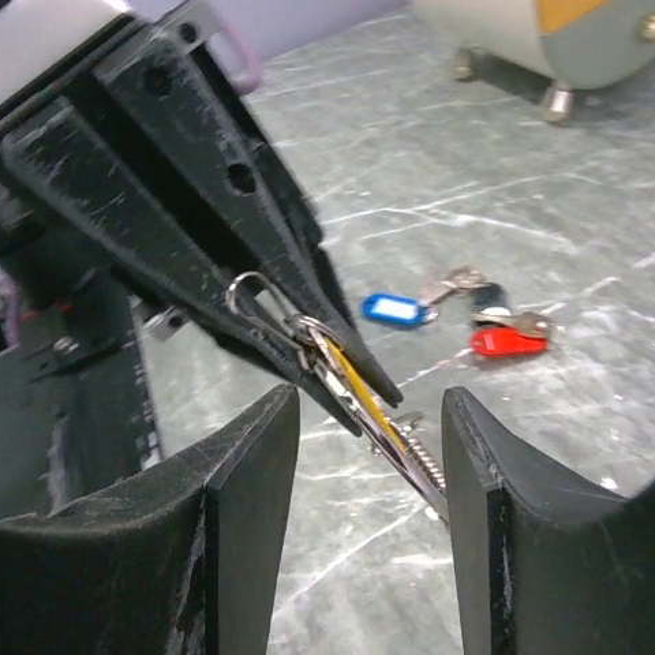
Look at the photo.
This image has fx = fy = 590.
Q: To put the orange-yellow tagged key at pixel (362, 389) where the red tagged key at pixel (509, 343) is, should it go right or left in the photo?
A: right
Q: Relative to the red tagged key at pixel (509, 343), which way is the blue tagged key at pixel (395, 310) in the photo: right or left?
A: left
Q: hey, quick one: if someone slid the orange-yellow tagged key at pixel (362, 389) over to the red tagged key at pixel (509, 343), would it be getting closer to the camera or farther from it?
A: farther
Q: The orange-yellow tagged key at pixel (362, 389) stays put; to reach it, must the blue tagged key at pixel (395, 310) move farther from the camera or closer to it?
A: closer
